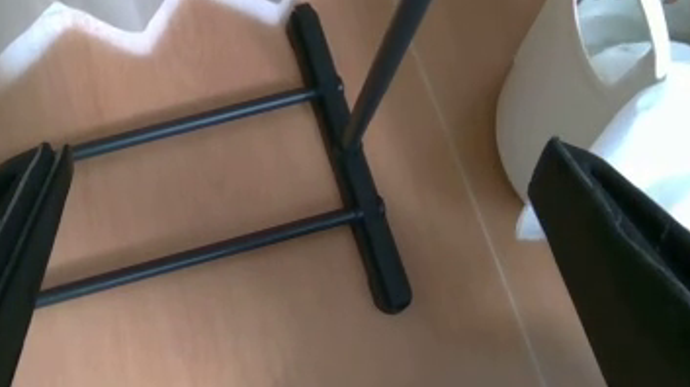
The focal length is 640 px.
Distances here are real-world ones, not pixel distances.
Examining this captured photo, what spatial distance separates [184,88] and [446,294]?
41.1 centimetres

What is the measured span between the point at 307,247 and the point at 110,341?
25.3 cm

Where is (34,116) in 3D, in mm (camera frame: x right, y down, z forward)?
(-392, -98, 763)

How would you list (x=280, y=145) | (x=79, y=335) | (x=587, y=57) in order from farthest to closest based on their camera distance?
(x=280, y=145) → (x=79, y=335) → (x=587, y=57)

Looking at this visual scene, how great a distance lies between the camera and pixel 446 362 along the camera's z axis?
2.449 ft

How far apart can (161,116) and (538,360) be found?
53.6 cm

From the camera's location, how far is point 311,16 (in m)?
0.838

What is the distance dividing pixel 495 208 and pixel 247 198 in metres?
0.303

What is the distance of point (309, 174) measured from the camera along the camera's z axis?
2.601 feet

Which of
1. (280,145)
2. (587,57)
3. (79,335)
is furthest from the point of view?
(280,145)

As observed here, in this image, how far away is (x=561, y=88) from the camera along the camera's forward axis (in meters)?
0.612

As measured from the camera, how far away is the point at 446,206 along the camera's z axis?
31.73 inches

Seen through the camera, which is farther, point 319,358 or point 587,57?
point 319,358

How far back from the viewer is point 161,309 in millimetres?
716

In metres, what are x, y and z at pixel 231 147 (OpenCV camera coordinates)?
(-0.142, -0.058, 0.790)

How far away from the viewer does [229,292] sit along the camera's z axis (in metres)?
0.734

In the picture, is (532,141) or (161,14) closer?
(532,141)

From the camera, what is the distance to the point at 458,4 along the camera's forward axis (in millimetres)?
902

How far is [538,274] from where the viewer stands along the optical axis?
0.796 metres

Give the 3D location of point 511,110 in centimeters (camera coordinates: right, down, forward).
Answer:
(18.8, -9.6, 77.0)

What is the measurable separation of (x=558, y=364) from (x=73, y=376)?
54.9 centimetres

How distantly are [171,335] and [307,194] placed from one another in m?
0.233

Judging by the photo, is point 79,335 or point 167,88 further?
point 167,88
